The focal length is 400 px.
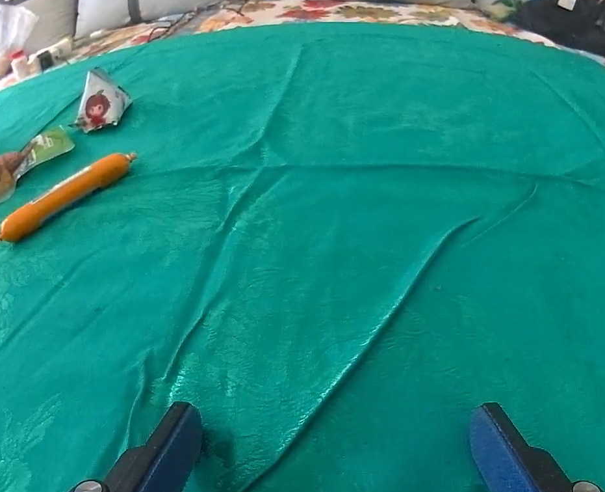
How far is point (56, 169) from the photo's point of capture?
0.247 metres

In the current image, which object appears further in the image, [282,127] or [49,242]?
[282,127]

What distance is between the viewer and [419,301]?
14.1 cm

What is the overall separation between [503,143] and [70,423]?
0.869 feet

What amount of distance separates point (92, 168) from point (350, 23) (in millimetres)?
396

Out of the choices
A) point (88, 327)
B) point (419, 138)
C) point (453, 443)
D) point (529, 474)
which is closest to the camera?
point (529, 474)

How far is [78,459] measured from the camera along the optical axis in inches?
4.08

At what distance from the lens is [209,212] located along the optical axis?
187mm

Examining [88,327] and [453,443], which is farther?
[88,327]

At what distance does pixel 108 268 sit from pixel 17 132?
0.301 meters

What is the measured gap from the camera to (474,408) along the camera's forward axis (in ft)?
0.357

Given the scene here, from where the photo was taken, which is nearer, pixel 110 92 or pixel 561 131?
pixel 561 131

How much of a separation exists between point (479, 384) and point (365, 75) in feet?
0.883

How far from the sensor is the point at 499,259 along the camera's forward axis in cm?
15.3

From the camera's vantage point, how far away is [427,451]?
3.97 inches

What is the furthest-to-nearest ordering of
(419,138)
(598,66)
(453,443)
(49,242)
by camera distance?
(598,66)
(419,138)
(49,242)
(453,443)

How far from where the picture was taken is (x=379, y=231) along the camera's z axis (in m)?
0.169

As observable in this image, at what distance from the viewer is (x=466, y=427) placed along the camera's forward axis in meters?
0.104

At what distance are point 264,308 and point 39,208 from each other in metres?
0.150

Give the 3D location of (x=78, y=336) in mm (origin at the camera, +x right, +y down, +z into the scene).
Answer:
(-91, 33, 140)

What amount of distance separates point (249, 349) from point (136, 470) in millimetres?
63

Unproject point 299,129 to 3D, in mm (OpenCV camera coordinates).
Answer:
(-3, -72, 241)

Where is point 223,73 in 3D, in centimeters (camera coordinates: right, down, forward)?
(-7.3, -15.9, 34.0)
